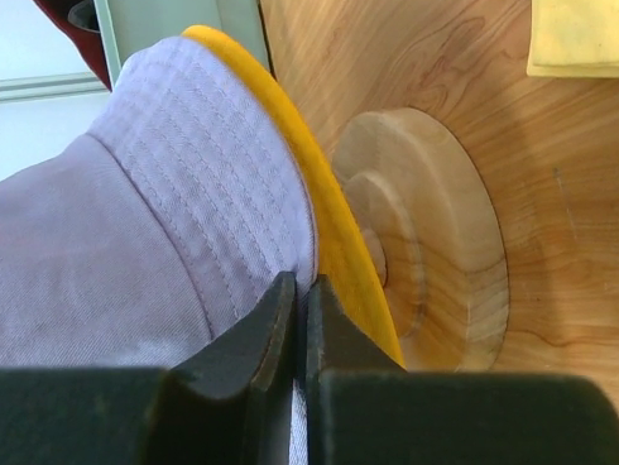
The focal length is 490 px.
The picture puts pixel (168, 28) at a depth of 427 mm.
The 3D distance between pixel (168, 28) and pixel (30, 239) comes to 328 mm.
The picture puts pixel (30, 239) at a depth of 156 mm.
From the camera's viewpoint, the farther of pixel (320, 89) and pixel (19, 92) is pixel (19, 92).
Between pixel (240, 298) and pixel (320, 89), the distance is 259 mm.
